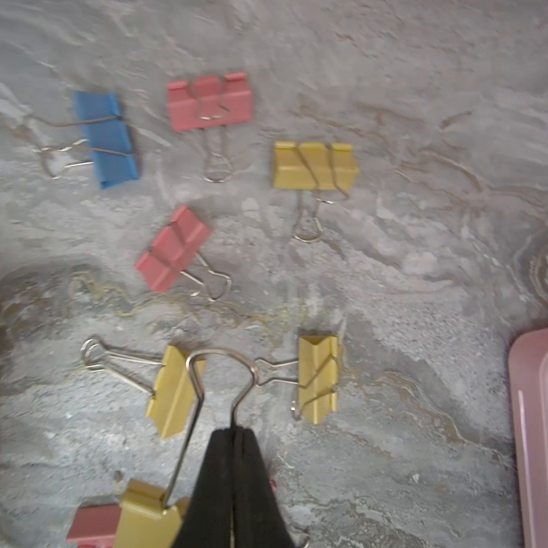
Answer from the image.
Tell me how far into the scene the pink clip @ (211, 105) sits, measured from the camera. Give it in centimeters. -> Its depth is about 18.7 centimetres.
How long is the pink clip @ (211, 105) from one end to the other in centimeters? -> Estimated 5.1 centimetres.
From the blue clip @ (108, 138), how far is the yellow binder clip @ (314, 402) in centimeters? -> About 20.5 centimetres apart.
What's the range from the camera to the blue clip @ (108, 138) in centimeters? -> Close to 19.1 centimetres.
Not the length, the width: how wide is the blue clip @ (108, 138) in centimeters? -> About 2.5 centimetres.
